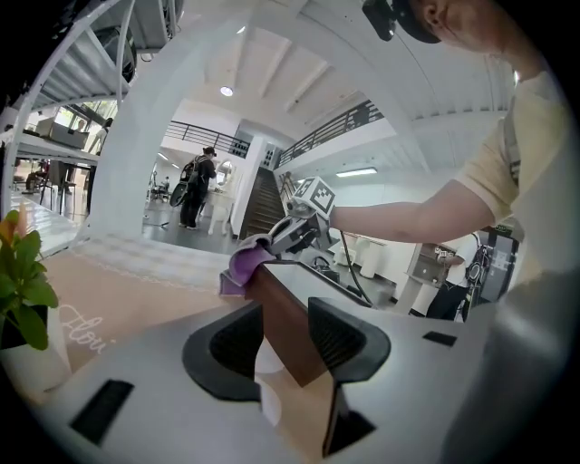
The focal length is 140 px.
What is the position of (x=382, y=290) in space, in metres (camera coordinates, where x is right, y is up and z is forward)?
(1.785, -1.069, 2.139)

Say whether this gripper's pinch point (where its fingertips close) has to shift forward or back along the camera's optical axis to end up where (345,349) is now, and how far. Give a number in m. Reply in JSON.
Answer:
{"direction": "back", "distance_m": 0.053}

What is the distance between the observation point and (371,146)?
2030 millimetres

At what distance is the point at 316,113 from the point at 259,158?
16.224ft

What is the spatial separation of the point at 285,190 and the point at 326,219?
4.735 m

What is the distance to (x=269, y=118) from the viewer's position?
5242mm

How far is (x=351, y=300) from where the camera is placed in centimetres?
21.0

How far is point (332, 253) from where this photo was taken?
387.3cm

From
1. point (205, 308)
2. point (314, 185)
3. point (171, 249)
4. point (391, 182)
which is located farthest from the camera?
point (391, 182)

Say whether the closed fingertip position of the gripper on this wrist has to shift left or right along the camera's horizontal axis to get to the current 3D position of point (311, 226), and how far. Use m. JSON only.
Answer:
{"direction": "right", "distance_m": 0.043}

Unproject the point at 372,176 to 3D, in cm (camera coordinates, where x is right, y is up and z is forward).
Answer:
(223.6, 150.1, 311.8)

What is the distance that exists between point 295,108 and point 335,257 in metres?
6.582

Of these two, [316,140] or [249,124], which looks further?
[249,124]

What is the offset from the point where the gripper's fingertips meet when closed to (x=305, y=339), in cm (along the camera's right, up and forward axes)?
(1.3, -6.5, 1.9)

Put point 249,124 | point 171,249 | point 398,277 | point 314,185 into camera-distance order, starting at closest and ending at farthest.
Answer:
point 314,185 → point 171,249 → point 398,277 → point 249,124

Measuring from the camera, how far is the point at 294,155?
488.9cm

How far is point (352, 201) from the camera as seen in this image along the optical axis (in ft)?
11.744

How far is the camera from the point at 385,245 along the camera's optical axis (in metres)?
2.582

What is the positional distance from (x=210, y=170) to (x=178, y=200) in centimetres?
74.9

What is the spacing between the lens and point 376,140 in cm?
182.3

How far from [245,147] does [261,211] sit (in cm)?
433.7

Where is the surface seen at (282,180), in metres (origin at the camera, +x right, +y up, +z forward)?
(-0.186, 2.068, 5.191)

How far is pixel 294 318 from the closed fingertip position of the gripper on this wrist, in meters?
0.063

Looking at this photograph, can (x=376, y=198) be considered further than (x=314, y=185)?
Yes

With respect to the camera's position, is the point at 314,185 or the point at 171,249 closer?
the point at 314,185

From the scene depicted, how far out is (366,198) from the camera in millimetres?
3195

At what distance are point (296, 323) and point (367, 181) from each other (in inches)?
158.44
